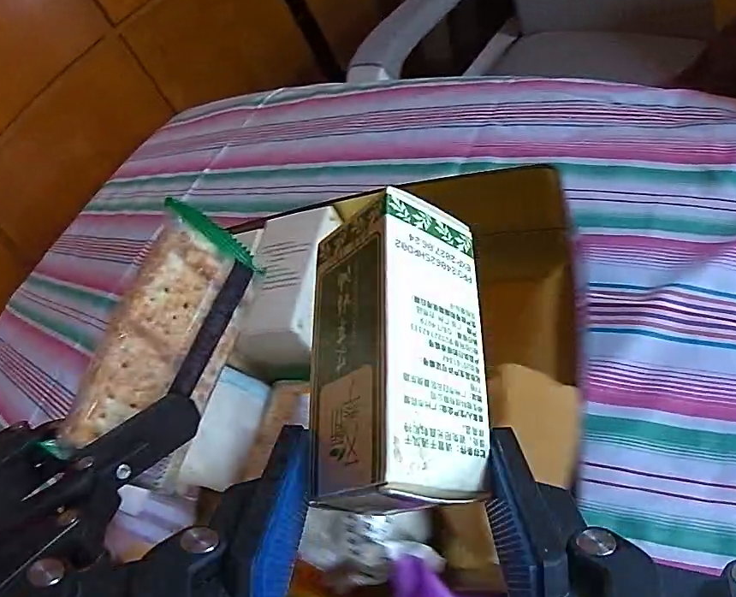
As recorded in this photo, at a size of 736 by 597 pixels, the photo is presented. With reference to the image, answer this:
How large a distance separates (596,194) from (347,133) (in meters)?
0.272

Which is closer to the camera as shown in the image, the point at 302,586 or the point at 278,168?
the point at 302,586

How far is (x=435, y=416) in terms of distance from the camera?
0.335 ft

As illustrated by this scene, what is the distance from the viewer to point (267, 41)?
1.038 meters

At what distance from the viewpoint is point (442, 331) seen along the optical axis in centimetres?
11.3

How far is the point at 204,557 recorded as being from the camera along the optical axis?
72 mm

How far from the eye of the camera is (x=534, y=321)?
0.890 feet

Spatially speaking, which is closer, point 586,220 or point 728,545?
point 728,545

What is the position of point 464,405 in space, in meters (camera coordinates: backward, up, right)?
(-0.108, -0.022, 0.020)

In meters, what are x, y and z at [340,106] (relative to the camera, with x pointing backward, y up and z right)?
(-0.554, 0.211, -0.032)

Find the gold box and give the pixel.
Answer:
[548,207]

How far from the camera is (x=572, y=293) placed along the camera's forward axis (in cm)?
26.6

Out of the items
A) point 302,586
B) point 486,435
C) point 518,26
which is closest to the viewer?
point 486,435

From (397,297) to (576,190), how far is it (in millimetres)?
262

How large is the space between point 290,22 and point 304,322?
1010mm

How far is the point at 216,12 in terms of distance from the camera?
93.0 centimetres

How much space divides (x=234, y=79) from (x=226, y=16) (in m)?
0.138

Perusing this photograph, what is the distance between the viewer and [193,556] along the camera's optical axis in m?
0.072
